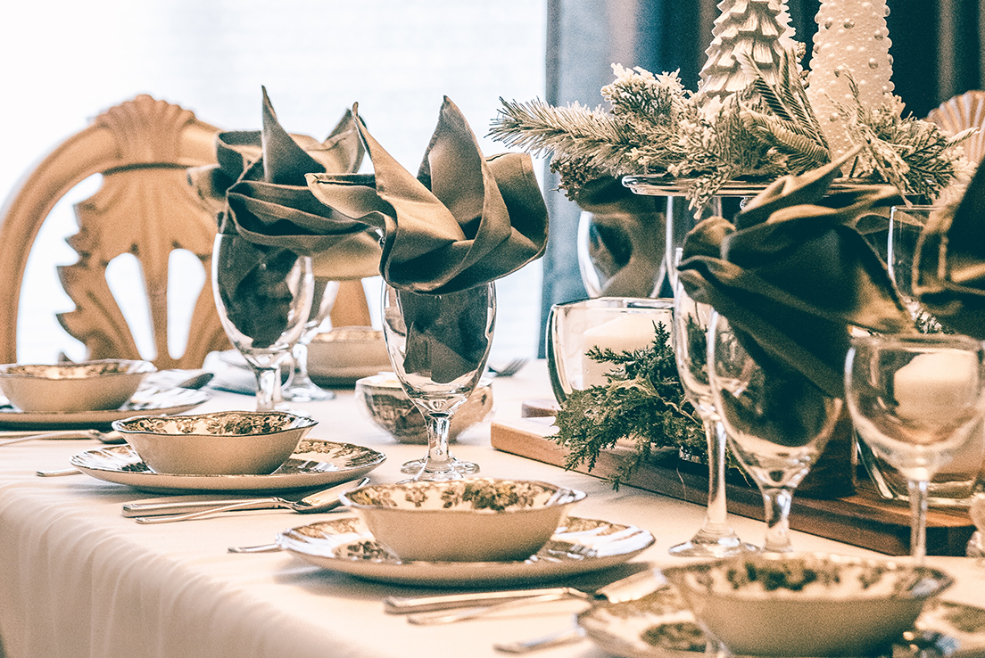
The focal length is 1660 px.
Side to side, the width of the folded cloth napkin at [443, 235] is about 0.19 metres.
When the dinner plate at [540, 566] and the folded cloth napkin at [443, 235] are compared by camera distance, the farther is the folded cloth napkin.
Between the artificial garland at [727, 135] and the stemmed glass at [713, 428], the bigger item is the artificial garland.
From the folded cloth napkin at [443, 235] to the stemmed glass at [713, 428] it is 0.30 metres.
